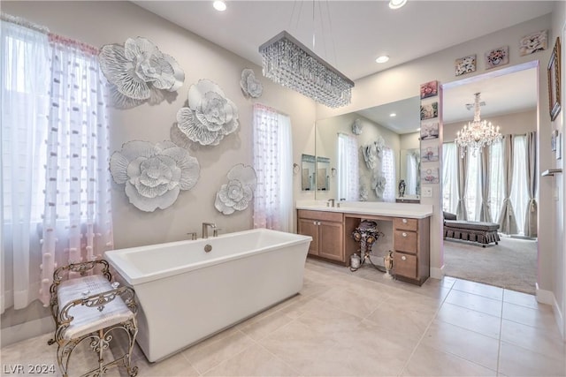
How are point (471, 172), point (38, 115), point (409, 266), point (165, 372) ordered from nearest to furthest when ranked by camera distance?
point (165, 372) → point (38, 115) → point (409, 266) → point (471, 172)

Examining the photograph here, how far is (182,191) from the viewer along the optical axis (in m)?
2.74

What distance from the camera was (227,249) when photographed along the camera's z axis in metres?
2.89

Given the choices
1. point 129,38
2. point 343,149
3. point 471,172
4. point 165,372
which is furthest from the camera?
point 471,172

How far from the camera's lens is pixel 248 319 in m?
2.17

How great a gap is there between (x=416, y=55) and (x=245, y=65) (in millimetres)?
2349

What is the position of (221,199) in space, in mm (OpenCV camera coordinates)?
(-786, 147, 3066)

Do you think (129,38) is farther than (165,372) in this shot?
Yes

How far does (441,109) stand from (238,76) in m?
2.78

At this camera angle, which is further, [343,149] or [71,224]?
[343,149]

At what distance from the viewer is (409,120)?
345 cm

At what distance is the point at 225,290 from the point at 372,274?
86.5 inches

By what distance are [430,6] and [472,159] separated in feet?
17.2

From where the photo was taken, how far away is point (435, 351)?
173 centimetres

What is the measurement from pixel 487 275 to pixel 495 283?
1.03ft

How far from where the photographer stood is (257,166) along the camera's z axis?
345cm

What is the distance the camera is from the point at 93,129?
211cm

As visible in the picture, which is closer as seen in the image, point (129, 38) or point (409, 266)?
point (129, 38)

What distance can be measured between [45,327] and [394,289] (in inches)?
132

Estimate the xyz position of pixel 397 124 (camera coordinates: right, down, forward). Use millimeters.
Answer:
(1740, -968, 3643)

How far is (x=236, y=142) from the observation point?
3.24 meters

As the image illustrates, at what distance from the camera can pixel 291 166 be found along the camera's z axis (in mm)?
3912

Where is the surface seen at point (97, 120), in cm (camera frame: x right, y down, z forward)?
(-164, -60, 213)
